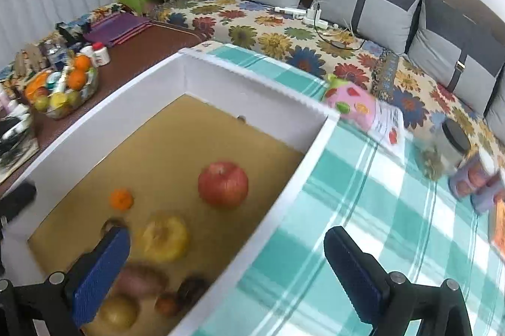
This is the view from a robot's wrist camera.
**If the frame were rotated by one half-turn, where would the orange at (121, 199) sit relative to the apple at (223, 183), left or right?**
Right

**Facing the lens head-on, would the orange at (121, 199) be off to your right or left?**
Right

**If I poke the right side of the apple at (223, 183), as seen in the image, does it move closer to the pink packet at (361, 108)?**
No

